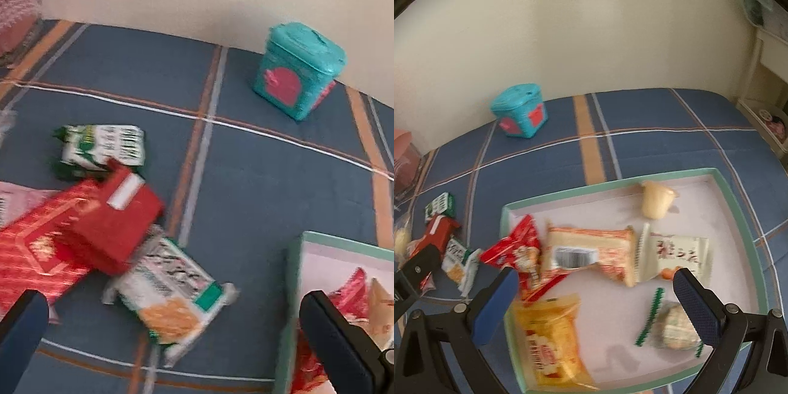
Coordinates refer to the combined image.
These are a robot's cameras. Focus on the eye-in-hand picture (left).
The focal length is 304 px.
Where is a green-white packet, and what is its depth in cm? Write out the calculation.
Position in the image: (99, 149)
Opposite edges: (62, 151), (145, 150)
Size in the image = sqrt((145 - 62)**2 + (151 - 150)**2) = 83 px
True size ~ 6.6 cm
Depth = focal length * true size / size in the image = 304 * 6.6 / 83 = 24.2 cm
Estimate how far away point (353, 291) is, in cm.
17.5
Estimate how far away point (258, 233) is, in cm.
23.7
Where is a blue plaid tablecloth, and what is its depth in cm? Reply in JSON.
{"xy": [273, 184], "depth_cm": 26.1}
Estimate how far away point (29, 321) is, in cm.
8.6
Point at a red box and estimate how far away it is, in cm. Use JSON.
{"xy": [119, 223], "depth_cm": 18.7}
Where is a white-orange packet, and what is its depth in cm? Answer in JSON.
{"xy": [174, 302], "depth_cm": 18.1}
